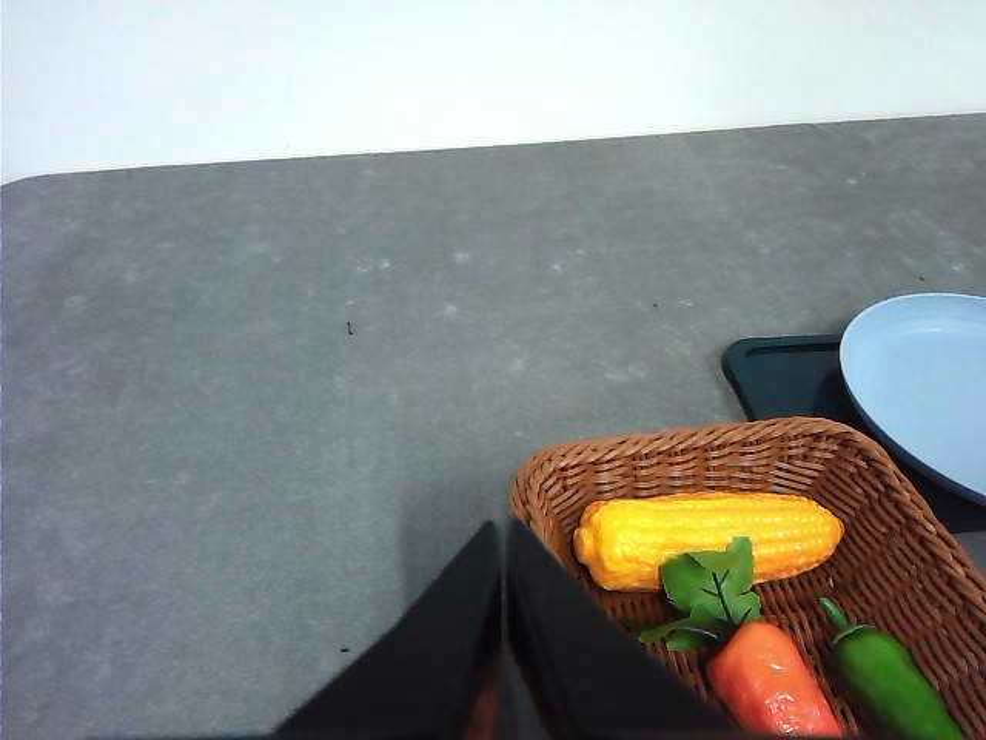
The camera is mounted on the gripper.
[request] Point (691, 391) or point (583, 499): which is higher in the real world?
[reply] It's point (583, 499).
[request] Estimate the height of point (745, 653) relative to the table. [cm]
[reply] Its height is 5 cm.
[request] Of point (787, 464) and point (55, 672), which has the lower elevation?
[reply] It's point (55, 672).
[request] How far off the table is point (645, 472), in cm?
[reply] It's 5 cm up.
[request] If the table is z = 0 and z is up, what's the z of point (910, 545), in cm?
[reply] Its height is 5 cm.
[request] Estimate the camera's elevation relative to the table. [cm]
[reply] It's 34 cm up.
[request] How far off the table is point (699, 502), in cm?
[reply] Its height is 6 cm.
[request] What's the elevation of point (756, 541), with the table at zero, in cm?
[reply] Its height is 5 cm.
